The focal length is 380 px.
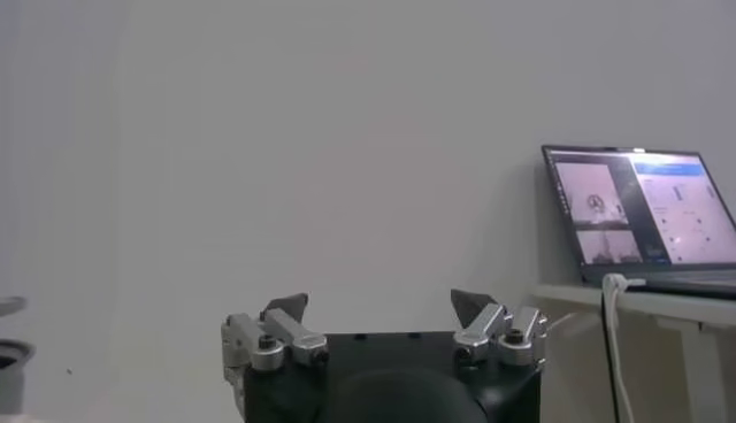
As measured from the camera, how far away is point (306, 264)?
59.2 cm

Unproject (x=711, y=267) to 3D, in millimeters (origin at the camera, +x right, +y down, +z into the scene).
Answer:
(590, 85, 648)

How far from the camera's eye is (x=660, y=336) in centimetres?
48.7

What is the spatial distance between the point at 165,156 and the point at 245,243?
0.173m

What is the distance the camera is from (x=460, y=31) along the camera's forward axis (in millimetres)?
676

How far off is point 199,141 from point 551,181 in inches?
22.87

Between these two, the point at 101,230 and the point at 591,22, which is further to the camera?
the point at 591,22

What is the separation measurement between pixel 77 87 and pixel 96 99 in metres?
0.028

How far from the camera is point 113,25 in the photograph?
555 millimetres

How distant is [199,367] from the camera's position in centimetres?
55.1

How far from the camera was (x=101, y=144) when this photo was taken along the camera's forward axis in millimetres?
540

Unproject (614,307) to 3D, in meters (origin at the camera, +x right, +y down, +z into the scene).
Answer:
(0.302, 0.110, 0.464)

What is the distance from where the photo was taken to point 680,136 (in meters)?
0.779

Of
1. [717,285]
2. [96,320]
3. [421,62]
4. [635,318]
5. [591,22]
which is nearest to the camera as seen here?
[717,285]

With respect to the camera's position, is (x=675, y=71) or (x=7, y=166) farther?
(x=675, y=71)

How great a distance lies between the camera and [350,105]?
0.623 m

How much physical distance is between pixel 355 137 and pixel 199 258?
1.002 feet

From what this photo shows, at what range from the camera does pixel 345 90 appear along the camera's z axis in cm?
62.3

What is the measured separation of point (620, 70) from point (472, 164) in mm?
392

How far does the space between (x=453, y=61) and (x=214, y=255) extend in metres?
0.517

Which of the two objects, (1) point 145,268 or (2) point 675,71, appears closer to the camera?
(1) point 145,268

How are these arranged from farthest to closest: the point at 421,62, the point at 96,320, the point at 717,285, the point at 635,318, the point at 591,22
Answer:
the point at 591,22 > the point at 421,62 > the point at 96,320 > the point at 635,318 > the point at 717,285

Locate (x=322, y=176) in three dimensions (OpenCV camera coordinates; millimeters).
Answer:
(-76, -66, 606)
